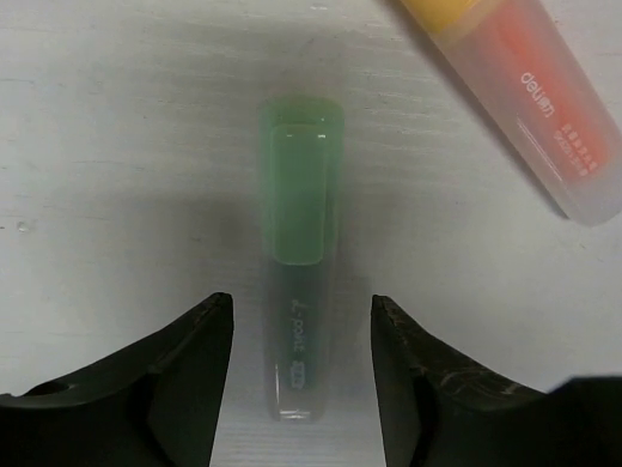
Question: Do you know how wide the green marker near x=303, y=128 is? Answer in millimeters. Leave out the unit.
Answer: 21

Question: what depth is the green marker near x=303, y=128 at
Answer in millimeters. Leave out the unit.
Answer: 121

